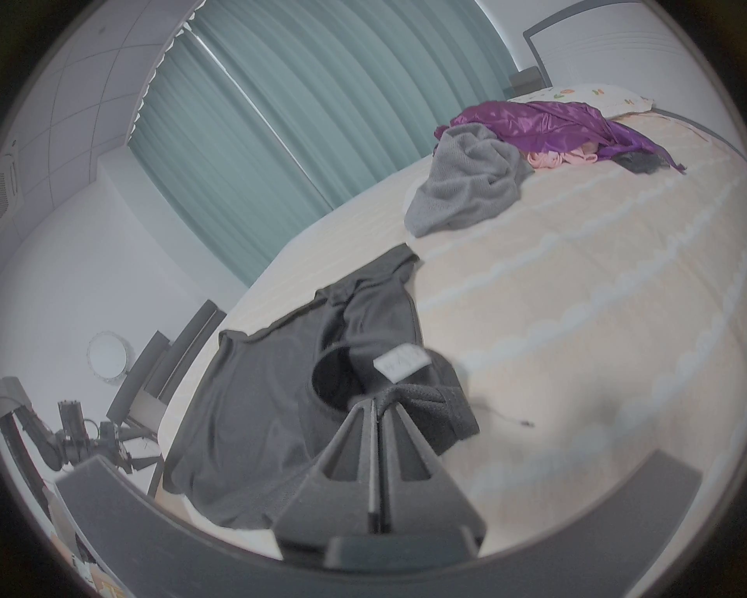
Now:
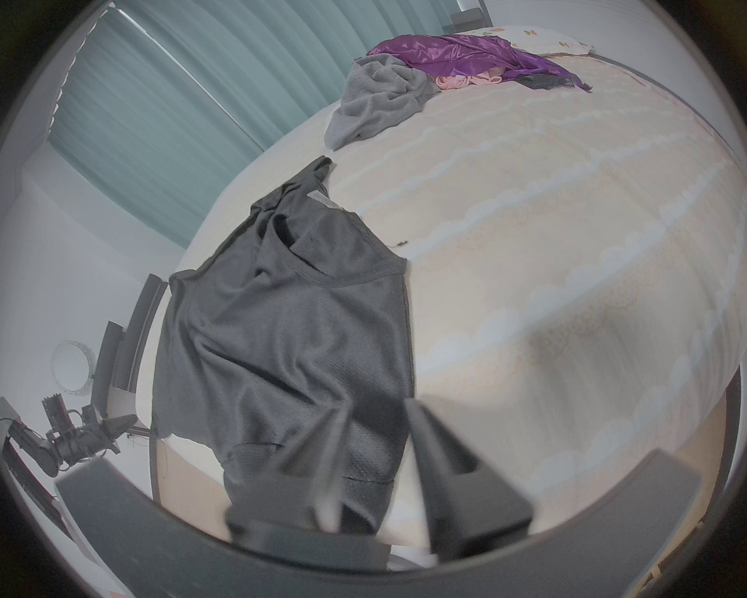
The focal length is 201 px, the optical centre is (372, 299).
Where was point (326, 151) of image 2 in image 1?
[406, 235]
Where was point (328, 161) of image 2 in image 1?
[413, 258]
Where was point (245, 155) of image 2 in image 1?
[314, 210]
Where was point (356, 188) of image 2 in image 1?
[459, 316]
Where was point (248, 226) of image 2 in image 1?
[310, 309]
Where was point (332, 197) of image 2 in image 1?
[423, 319]
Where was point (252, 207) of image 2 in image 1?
[318, 292]
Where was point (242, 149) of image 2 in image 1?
[312, 204]
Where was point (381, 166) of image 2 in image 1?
[491, 287]
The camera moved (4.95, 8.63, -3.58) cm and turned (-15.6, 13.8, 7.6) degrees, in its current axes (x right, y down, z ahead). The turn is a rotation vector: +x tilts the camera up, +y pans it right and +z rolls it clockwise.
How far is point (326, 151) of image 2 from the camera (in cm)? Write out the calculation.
Match in image 1: (406, 235)
Lens distortion: too large to triangulate
Depth by eye ≈ 32.6 cm
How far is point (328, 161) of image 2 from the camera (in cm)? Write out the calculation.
Match in image 1: (413, 258)
Lens distortion: too large to triangulate
Depth by eye ≈ 25.7 cm
